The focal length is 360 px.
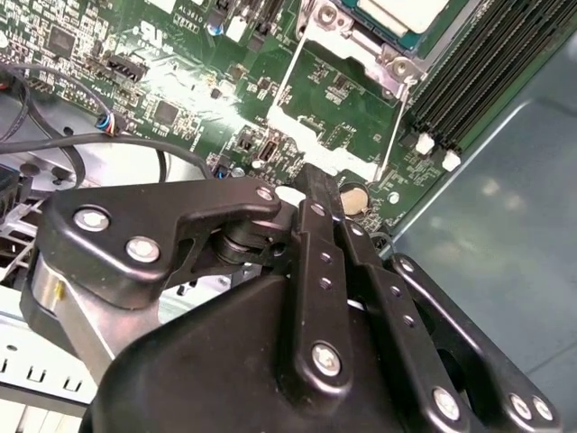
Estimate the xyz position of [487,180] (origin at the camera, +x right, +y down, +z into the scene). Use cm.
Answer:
(10.9, -1.8, 19.3)

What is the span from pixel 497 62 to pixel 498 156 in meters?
0.049

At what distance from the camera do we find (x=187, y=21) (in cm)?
17.4

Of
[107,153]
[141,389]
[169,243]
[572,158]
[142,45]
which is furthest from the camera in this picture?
[107,153]

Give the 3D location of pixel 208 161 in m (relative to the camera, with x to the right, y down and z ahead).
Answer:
(-0.047, -0.032, 0.215)

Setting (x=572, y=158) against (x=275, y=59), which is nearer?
(x=572, y=158)

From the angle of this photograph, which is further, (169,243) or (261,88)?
(261,88)

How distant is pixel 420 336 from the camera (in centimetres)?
8.1

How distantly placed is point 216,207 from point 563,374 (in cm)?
12.7

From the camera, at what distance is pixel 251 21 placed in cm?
16.6

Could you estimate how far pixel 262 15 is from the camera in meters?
0.169

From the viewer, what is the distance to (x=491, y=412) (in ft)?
0.263

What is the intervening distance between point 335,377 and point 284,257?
5.3 cm

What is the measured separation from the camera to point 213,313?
0.229ft

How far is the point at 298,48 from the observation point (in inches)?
6.31

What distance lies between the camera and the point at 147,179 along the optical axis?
0.771 ft

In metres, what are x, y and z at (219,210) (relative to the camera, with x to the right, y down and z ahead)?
(-0.018, -0.001, 0.097)

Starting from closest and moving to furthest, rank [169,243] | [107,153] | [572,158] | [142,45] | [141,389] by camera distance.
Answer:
[141,389] → [169,243] → [572,158] → [142,45] → [107,153]

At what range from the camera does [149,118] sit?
7.87 inches

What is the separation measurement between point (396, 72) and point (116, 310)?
0.172 m

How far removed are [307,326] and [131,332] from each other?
1.31 inches

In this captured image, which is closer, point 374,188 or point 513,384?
point 513,384

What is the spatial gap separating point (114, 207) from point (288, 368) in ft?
0.162
